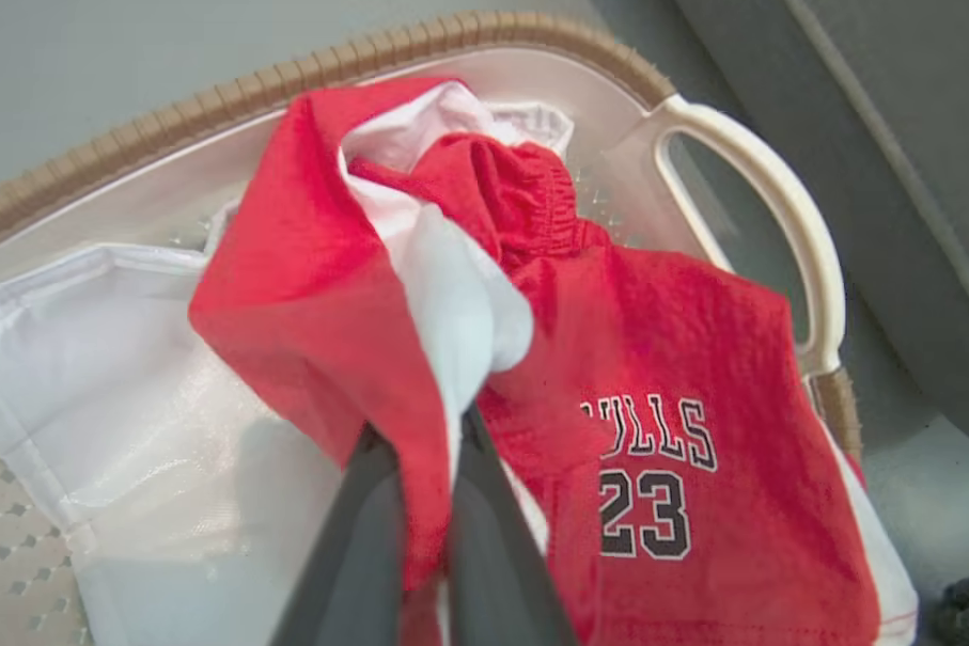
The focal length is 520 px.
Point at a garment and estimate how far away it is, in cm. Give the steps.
Position in the image: (730, 574)
Edges: (238, 212), (909, 641)
Apparent span = √((909 − 238)² + (641 − 212)²) = 796 px
Physical span ≈ 25.5 cm
Distance from the camera = focal length × physical span ÷ apparent span = 520 × 25.5 ÷ 796 = 16.7 cm
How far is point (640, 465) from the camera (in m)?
0.20
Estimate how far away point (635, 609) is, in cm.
17.9
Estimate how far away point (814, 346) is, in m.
0.18
